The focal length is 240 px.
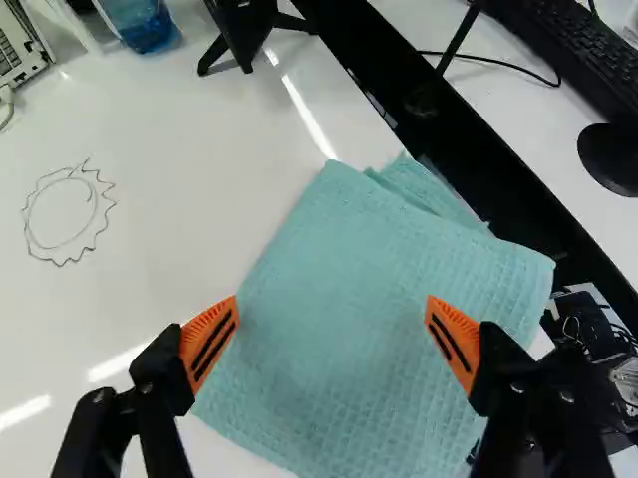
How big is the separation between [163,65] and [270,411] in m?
0.399

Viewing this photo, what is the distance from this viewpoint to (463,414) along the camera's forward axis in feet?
0.561

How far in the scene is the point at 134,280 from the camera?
0.214 m

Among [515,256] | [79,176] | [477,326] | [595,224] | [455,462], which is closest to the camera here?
[477,326]

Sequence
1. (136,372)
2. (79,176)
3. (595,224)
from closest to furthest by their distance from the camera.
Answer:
(136,372) < (595,224) < (79,176)

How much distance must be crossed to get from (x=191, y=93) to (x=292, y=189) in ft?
0.579

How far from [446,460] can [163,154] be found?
36.8 cm

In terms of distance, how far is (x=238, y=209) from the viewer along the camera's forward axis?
233 mm

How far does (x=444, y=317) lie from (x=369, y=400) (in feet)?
0.286

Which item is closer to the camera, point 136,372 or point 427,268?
point 136,372

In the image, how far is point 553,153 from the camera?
0.242 meters

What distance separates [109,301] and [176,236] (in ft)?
0.260

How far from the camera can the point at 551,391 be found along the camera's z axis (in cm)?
9.8

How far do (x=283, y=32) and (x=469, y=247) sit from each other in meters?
0.345

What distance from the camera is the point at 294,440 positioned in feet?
0.570

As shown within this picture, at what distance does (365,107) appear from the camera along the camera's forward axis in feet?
0.882

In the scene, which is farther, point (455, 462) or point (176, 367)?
point (455, 462)

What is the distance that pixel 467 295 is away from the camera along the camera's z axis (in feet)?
0.634

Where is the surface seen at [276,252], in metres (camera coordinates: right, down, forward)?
(-0.046, 0.004, 0.213)

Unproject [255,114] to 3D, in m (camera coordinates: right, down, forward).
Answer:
(-0.081, -0.150, 0.266)

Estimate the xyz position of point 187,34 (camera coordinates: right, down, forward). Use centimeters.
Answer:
(-18.3, -28.0, 30.3)

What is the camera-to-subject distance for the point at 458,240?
8.07 inches
